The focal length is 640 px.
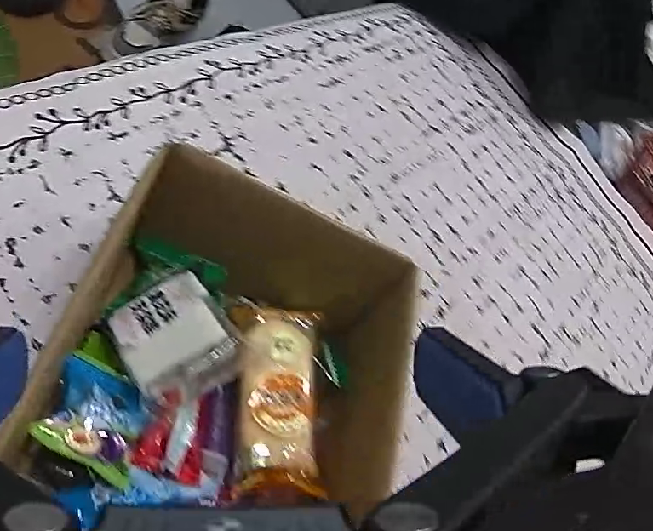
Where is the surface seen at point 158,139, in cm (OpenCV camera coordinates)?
(-11.5, -8.6, 41.8)

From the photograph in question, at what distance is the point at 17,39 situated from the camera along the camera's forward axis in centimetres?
96.3

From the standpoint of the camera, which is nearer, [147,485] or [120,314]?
[147,485]

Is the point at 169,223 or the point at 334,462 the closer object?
the point at 334,462

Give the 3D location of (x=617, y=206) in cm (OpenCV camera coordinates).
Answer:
(34.7, -5.9, 69.1)

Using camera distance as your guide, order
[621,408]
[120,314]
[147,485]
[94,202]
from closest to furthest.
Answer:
[621,408]
[147,485]
[120,314]
[94,202]

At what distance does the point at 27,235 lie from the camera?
33.7 centimetres

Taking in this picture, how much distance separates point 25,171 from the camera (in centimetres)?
35.1

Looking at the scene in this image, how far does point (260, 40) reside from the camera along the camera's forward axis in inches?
20.61

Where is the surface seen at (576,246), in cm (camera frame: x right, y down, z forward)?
(25.3, -1.3, 60.4)

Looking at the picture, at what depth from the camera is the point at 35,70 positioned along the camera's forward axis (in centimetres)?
95.3

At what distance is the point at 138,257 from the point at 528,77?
0.540 m

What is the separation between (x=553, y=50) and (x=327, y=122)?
31.1cm

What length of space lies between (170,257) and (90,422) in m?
0.117

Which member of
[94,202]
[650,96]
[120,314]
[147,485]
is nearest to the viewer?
[147,485]

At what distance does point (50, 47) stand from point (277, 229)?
0.885 meters

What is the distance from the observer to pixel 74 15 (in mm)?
1064

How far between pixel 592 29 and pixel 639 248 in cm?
25.4

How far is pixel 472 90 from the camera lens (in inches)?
25.71

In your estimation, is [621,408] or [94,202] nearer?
[621,408]

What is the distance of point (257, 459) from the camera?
0.280m

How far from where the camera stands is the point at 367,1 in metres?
1.334

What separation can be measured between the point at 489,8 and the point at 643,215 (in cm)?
32.0
